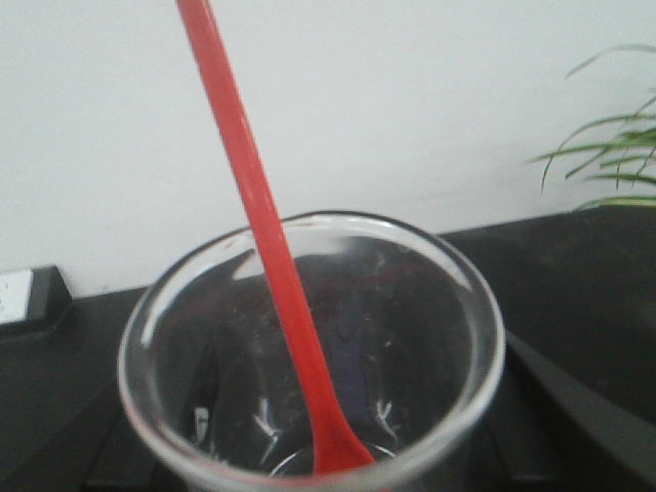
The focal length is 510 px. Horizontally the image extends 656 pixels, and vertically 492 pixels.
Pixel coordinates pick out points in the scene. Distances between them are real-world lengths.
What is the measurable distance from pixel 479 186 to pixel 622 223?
0.235 m

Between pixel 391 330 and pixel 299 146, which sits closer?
pixel 391 330

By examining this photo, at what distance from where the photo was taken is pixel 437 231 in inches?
34.47

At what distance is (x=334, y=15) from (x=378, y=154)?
0.708 ft

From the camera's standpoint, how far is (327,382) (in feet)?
0.335

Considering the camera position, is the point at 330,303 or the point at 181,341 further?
the point at 330,303

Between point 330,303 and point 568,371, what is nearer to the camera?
point 330,303

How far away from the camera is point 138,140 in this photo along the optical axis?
0.756 m

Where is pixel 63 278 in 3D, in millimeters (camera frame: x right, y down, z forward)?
(-442, 82, 858)

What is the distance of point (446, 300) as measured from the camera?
10.6cm

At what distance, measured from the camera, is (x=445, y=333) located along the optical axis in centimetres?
10.5

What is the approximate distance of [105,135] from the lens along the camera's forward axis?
749 millimetres

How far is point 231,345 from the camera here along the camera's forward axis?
0.119 metres

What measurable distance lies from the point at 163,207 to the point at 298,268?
2.407ft

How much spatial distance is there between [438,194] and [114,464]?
81.1 centimetres

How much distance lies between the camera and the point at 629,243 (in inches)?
30.52

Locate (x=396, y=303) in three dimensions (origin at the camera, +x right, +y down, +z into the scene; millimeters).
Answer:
(16, 17, 117)

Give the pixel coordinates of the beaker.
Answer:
(440, 349)
